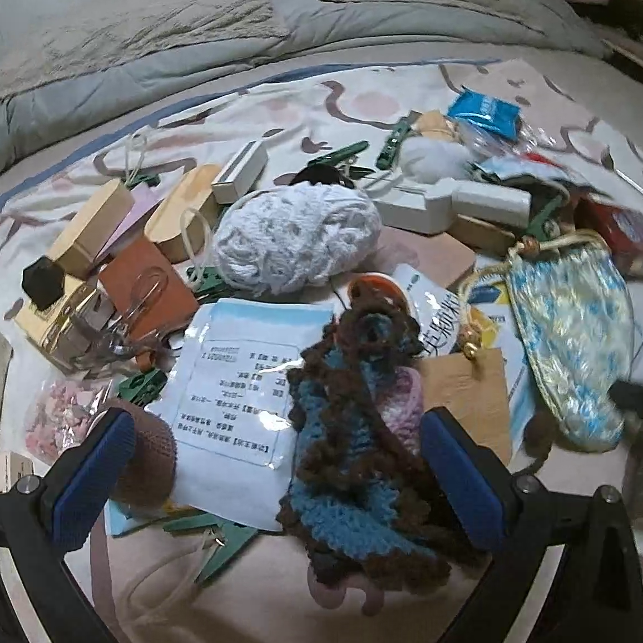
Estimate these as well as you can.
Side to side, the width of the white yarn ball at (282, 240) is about 4.7 centimetres.
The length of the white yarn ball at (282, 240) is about 7.8 centimetres.
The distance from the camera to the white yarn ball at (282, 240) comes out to 14.8 centimetres.
